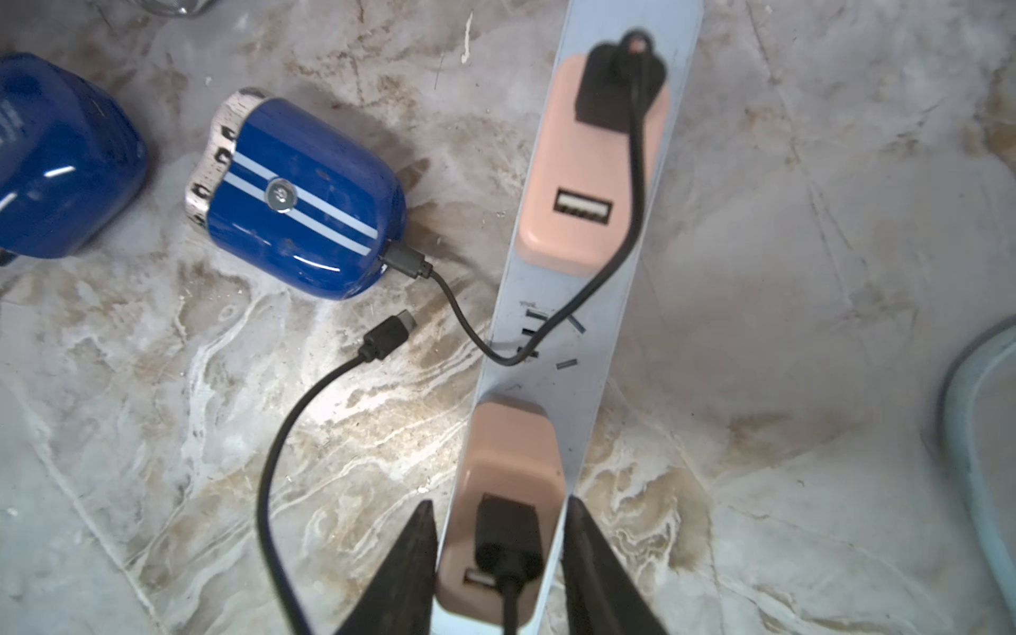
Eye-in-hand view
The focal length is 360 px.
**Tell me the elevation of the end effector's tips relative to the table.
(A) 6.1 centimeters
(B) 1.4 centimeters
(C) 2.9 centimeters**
(A)

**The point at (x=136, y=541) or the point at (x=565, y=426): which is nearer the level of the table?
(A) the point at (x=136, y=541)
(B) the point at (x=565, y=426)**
(A)

